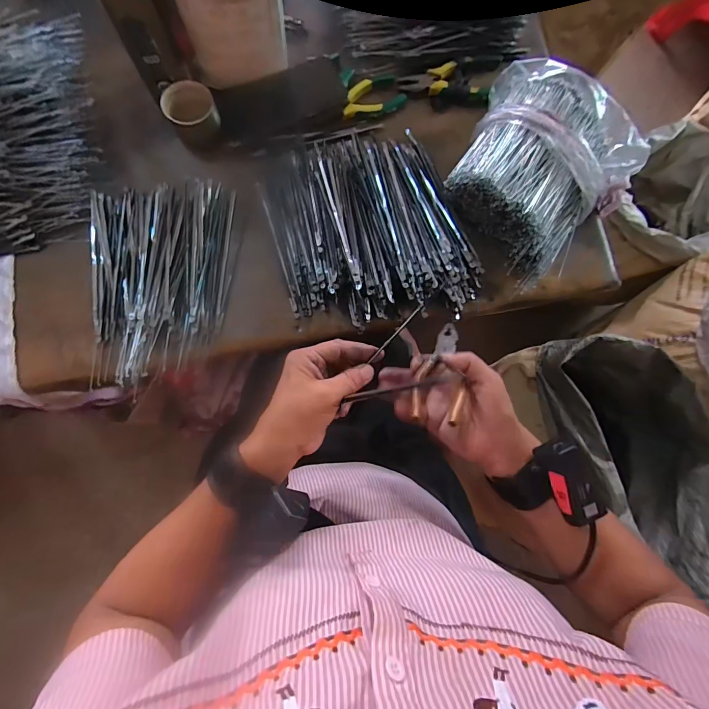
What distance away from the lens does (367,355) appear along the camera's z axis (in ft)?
1.116

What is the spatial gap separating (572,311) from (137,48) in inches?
46.14

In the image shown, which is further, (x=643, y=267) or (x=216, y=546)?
(x=643, y=267)

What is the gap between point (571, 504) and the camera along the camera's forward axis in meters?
0.302

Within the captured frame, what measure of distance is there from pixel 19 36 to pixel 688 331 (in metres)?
1.068

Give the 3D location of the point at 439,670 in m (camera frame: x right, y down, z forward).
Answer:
(0.046, 0.170, 0.197)

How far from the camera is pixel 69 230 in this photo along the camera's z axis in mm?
467

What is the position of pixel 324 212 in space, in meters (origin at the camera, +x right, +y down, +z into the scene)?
(-0.038, -0.180, 0.463)

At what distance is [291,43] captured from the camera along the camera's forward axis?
54.0 cm

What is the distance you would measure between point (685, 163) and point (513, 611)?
1.108 metres

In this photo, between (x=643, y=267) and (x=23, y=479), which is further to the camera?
(x=23, y=479)

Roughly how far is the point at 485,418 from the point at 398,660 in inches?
7.98

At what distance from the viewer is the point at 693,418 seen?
0.617 meters

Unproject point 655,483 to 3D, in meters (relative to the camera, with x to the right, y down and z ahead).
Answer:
(0.571, 0.244, 0.694)

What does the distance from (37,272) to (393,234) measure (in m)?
0.447

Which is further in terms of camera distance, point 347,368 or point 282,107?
point 282,107

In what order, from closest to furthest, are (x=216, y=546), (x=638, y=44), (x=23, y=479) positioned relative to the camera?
(x=216, y=546) → (x=23, y=479) → (x=638, y=44)

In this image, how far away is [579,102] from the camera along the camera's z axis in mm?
444

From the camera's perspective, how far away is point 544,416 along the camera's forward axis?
0.589 meters

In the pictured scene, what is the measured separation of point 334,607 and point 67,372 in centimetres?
42.2

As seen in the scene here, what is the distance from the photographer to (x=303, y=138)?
0.494m

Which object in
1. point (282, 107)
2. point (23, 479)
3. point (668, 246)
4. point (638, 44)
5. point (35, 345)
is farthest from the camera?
point (638, 44)

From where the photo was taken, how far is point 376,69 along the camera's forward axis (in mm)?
524
